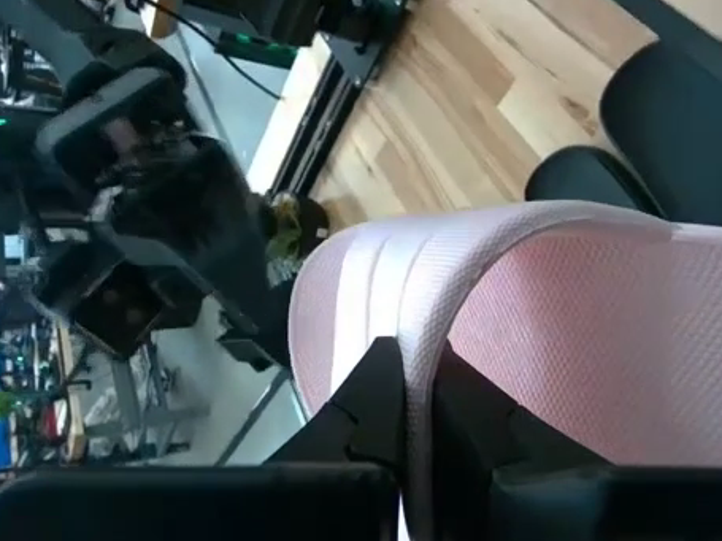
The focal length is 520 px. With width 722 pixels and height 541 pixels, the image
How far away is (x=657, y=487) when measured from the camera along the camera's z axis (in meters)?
0.034

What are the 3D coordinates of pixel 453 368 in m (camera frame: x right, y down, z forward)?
(0.016, 0.017, 0.088)

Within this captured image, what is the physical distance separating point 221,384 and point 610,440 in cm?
366.1

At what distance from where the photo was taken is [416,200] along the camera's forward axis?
0.615m

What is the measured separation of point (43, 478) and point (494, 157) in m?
0.525

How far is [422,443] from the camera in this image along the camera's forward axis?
87 millimetres

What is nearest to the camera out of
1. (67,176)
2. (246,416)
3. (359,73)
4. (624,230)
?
(624,230)

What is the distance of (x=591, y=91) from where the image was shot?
1.420ft

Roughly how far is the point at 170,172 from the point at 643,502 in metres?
0.234

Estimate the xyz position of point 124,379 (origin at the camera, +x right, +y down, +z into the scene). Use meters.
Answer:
(-1.698, 0.787, 3.696)

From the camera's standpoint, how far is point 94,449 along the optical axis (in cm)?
365.5

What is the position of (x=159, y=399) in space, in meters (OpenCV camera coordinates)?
(-1.553, 0.992, 3.966)

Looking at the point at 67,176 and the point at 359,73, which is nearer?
the point at 67,176

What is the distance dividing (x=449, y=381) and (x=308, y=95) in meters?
0.756

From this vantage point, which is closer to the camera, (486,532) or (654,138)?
(486,532)

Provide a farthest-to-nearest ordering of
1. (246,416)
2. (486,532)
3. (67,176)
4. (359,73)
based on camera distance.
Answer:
(246,416) → (359,73) → (67,176) → (486,532)

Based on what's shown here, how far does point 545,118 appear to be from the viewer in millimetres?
470

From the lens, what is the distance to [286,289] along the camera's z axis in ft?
0.897

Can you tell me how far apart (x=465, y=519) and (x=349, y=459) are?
2.0 centimetres

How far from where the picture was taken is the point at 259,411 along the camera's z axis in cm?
308.9

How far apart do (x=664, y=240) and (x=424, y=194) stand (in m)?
0.488

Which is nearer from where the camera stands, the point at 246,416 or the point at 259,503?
the point at 259,503

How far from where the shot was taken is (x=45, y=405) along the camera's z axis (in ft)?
11.441
